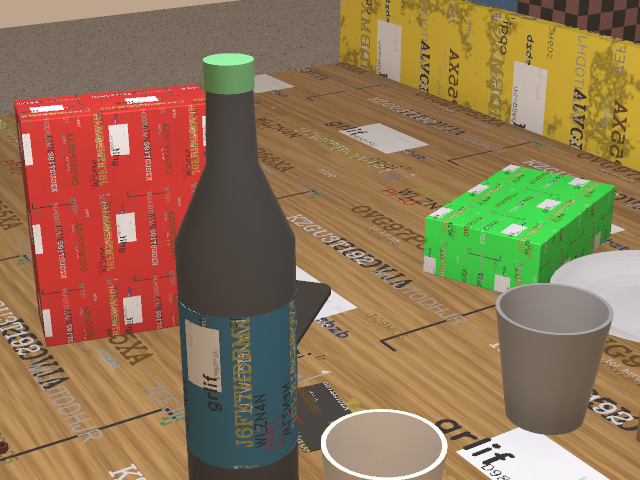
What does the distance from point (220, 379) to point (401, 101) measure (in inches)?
40.33

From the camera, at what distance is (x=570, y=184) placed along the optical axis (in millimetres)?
1138

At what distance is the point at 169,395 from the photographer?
866 millimetres

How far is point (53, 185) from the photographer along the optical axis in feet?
2.91

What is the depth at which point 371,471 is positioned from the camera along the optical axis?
2.173 feet

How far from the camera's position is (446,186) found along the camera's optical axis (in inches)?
51.30

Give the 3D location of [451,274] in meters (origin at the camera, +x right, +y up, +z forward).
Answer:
(0.128, -0.034, 1.060)

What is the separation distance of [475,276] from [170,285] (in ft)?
0.97

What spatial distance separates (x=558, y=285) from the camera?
2.751 ft

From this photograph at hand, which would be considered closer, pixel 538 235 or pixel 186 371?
pixel 186 371

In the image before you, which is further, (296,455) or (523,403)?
(523,403)

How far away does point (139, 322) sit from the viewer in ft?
3.15

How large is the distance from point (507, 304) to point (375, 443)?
0.22 meters

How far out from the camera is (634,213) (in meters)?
1.22

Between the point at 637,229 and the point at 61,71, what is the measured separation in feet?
11.27

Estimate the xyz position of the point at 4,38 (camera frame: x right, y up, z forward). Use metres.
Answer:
(-1.396, 0.892, 4.807)

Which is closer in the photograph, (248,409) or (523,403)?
(248,409)
